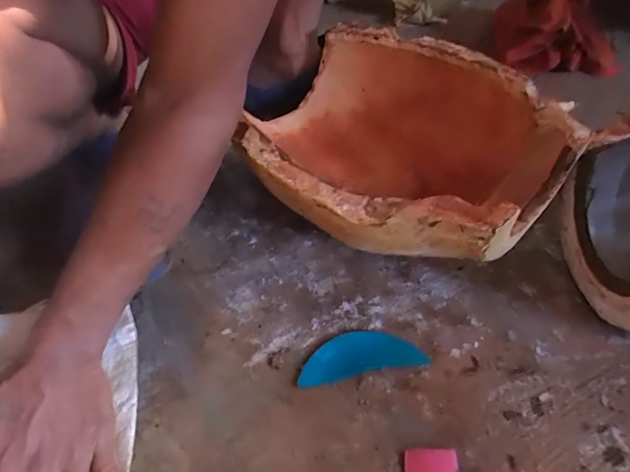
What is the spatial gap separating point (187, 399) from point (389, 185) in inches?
13.68

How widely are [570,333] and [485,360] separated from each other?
92mm

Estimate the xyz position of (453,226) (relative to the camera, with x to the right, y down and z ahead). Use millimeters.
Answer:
(102, -7, 316)

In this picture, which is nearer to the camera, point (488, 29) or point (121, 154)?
point (121, 154)

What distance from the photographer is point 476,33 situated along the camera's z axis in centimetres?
82.8

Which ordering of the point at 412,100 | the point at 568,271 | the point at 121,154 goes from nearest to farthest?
the point at 121,154, the point at 568,271, the point at 412,100

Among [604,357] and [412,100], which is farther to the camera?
[412,100]

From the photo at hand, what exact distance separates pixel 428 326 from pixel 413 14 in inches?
25.61

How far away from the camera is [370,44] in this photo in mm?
537

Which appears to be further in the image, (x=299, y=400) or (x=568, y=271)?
(x=568, y=271)

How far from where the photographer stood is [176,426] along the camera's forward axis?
371 millimetres

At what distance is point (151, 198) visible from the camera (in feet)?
1.088

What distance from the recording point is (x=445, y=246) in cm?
34.3

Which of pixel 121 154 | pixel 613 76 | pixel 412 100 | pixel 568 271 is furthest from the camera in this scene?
pixel 613 76

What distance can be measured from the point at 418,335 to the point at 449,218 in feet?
0.508

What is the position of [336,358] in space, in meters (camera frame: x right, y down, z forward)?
(0.020, 0.114, 0.398)

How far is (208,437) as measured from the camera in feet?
1.195

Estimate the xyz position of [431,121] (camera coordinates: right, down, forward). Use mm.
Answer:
(143, -140, 521)

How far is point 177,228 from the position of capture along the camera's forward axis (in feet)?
1.175

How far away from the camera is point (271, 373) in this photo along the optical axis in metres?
0.397

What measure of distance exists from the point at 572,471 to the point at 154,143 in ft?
1.366

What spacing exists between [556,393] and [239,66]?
1.264 ft

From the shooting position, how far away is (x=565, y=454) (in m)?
0.351
